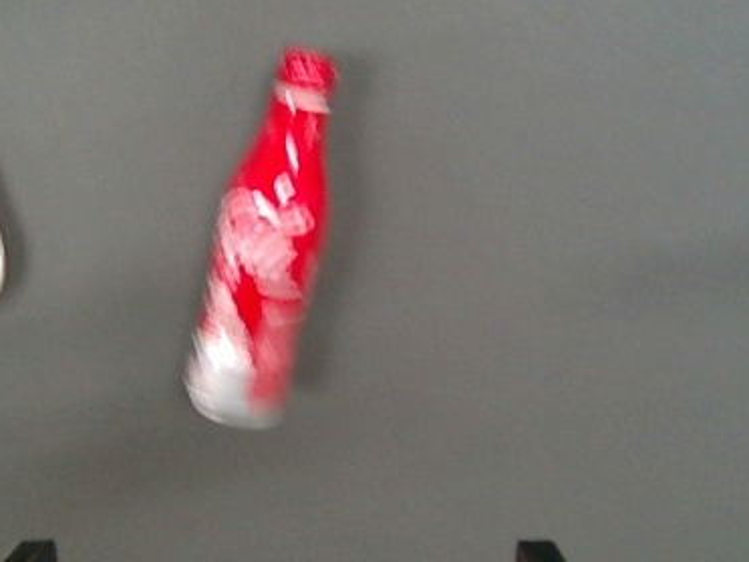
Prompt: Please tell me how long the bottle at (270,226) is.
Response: 20.2 centimetres

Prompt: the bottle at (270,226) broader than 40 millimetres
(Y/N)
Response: Y

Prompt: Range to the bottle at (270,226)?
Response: 37.7 centimetres

